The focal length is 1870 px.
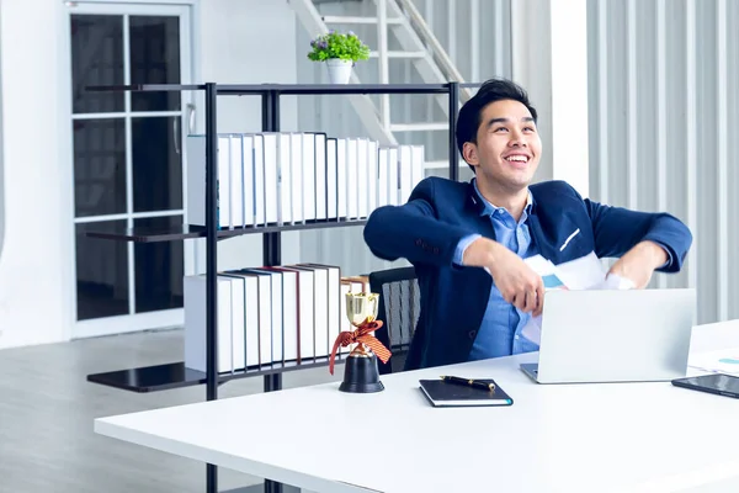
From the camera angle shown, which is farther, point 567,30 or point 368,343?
point 567,30

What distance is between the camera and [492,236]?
14.6ft

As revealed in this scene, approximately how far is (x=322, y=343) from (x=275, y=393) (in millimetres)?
3029

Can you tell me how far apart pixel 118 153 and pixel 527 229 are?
7.09 metres

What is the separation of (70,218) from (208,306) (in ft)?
17.2

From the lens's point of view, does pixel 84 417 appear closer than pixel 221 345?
No

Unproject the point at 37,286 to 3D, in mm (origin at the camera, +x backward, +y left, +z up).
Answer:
(-10872, 1932, -233)

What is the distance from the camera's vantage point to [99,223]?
11.3 m

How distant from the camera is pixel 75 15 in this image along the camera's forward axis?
36.0 feet

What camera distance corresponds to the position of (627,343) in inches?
142

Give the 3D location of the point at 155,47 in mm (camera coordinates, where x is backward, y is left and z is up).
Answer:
(-11489, 1315, 1224)

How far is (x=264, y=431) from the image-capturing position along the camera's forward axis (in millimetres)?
3023

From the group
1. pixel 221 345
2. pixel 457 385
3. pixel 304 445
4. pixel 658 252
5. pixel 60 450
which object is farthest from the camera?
pixel 60 450

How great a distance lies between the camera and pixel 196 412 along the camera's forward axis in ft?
10.7

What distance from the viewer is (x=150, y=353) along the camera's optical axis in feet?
34.3

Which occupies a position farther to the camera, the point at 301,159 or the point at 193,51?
the point at 193,51

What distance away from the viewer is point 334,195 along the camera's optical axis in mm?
6529

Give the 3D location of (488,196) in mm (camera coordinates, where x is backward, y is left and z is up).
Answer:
(-4531, -288, 121)

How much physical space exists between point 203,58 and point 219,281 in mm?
5841

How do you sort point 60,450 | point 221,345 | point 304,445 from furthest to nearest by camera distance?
point 60,450
point 221,345
point 304,445

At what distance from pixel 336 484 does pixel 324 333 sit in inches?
155

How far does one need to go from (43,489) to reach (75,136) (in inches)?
191

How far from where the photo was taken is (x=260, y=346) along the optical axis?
625cm
